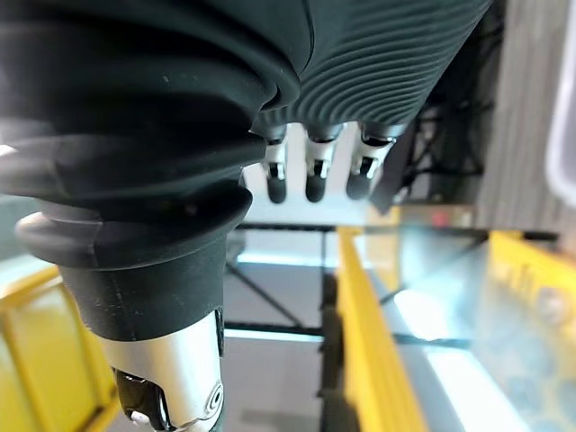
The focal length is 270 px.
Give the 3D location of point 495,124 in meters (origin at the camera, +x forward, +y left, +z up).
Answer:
(1.137, -0.905, 0.432)

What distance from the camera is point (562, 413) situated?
52.5 cm

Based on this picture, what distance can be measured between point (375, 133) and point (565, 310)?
71.1 cm

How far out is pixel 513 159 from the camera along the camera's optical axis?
1.019 meters

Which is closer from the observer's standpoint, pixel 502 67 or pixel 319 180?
pixel 319 180

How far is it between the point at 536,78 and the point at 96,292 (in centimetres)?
135.5

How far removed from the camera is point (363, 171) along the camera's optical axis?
160 mm

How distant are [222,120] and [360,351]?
0.413m

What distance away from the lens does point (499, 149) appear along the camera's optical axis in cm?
110.2

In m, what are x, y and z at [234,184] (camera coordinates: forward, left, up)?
(0.077, 0.013, 0.012)

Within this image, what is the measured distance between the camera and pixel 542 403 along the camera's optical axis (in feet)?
1.885

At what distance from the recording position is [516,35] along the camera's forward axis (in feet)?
3.320

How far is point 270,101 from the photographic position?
6.9 cm

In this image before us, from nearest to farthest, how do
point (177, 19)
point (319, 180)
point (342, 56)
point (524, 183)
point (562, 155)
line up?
point (177, 19), point (342, 56), point (319, 180), point (562, 155), point (524, 183)

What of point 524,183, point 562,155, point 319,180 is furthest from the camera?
point 524,183

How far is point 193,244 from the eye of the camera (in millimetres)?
65

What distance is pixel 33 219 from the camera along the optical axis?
0.202ft

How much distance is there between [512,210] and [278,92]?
1.285 meters

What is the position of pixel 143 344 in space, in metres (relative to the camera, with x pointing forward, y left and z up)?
(0.075, 0.038, -0.032)

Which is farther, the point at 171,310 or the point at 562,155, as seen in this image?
the point at 562,155

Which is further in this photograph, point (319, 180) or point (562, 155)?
point (562, 155)

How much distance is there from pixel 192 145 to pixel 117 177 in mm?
15

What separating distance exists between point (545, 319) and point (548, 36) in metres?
0.916
